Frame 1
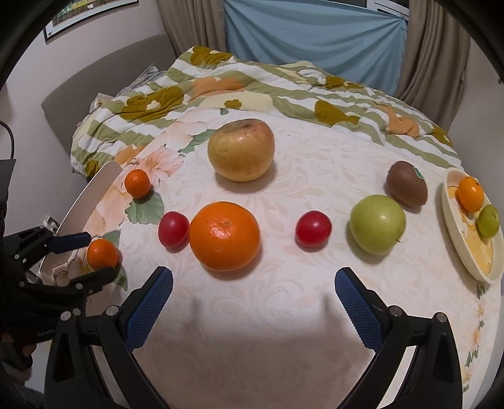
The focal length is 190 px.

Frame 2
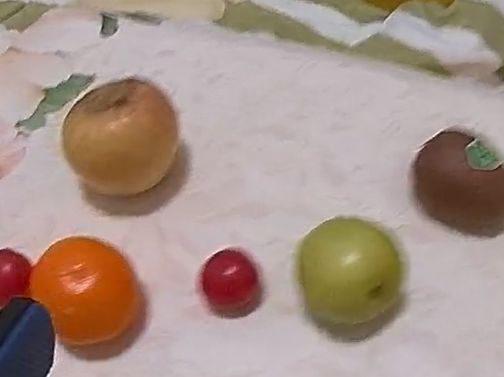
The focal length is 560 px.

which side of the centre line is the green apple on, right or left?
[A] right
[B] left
A
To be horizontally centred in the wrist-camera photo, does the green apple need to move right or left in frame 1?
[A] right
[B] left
B
